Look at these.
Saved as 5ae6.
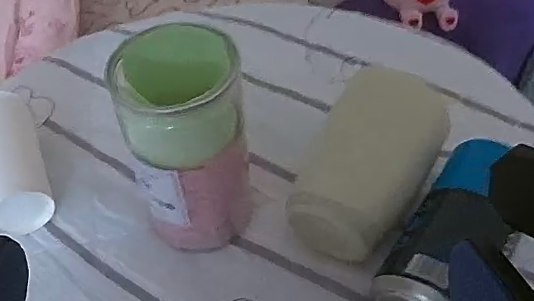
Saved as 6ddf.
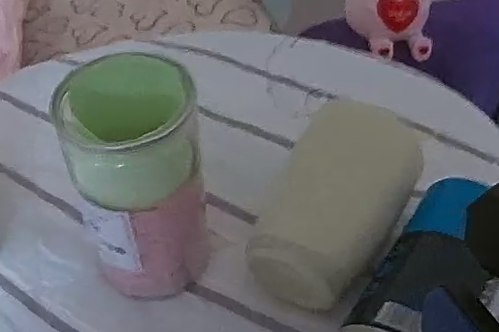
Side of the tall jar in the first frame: left.
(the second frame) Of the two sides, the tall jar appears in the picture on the left.
